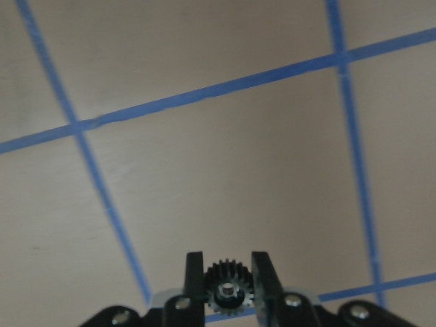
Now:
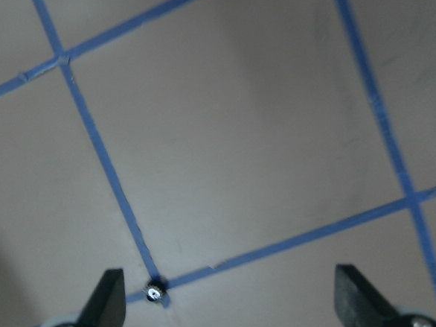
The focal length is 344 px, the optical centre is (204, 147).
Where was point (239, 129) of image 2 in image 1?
out of view
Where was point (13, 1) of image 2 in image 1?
out of view
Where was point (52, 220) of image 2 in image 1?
out of view
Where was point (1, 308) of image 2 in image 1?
out of view
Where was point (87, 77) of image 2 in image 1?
out of view
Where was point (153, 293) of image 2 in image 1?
out of view
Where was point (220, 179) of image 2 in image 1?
out of view
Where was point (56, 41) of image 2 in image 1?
out of view
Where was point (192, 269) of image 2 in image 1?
out of view
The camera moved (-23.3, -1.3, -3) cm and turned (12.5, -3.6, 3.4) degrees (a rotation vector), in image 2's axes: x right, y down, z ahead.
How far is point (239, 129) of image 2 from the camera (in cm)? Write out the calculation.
In image 1: out of view, so can't triangulate
Depth: about 34.2 cm
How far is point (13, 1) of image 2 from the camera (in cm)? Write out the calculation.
In image 1: out of view, so can't triangulate
Depth: about 34.4 cm
